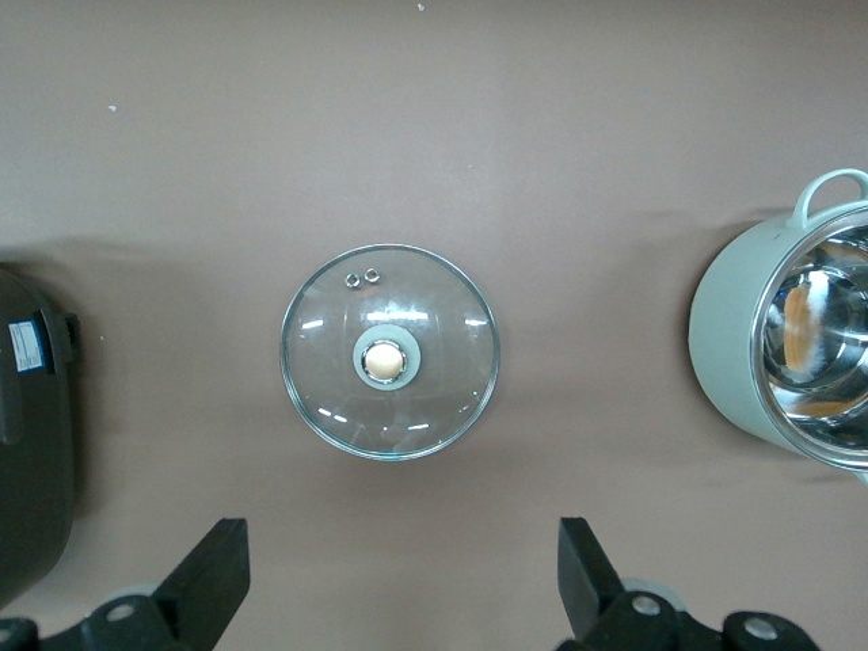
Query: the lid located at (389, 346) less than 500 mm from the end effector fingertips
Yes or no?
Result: Yes.
